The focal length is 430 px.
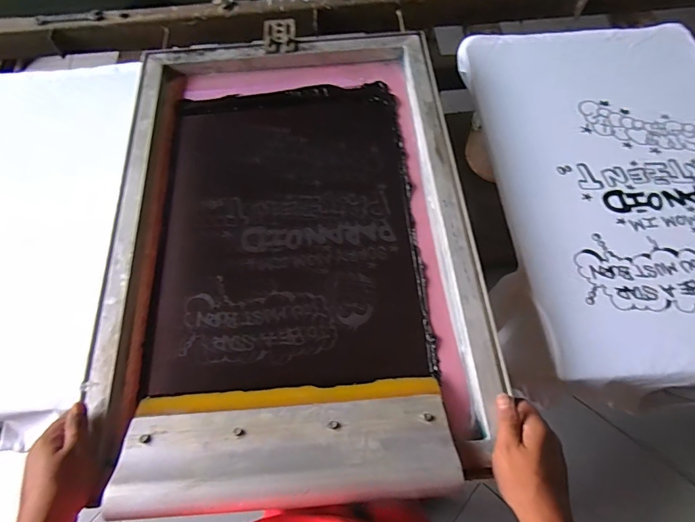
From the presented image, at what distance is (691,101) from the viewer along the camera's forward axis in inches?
27.89

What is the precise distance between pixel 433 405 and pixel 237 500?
0.699 feet

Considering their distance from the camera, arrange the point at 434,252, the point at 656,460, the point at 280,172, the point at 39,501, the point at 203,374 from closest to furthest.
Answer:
the point at 39,501 → the point at 203,374 → the point at 434,252 → the point at 280,172 → the point at 656,460

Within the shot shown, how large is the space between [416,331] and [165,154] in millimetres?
436

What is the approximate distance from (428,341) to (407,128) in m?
0.33

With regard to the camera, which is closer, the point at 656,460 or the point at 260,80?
the point at 260,80

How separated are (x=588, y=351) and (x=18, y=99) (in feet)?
3.34

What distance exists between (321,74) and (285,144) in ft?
0.52

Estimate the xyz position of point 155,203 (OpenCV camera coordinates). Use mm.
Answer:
(-266, -79, 581)

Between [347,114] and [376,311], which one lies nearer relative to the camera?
[376,311]

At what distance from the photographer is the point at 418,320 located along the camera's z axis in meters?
0.52

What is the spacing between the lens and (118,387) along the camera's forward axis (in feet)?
1.53

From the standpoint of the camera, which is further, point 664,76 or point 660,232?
point 664,76

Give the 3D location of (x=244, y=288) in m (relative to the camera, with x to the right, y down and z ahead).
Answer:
(-0.132, 0.035, 0.540)

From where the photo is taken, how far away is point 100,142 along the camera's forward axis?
870mm

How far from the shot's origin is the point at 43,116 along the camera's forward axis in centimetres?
77.9

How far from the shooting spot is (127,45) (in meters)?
0.78

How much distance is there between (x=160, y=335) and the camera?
1.665 feet

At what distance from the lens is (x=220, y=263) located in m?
0.55

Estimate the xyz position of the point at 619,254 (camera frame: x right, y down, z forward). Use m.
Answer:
(0.364, -0.008, 0.588)

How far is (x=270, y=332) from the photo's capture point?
51.3 centimetres

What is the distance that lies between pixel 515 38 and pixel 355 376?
664 mm

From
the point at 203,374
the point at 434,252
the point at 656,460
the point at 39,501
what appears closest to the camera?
the point at 39,501
